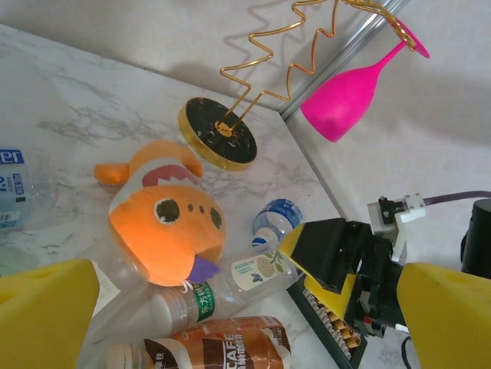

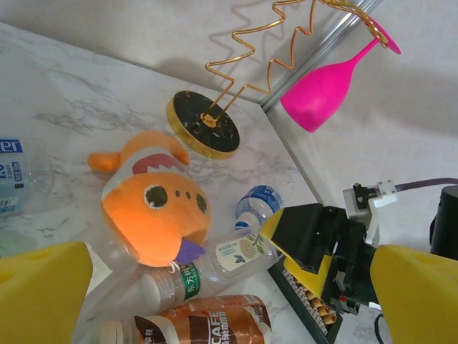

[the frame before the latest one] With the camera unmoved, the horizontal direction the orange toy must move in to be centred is right.
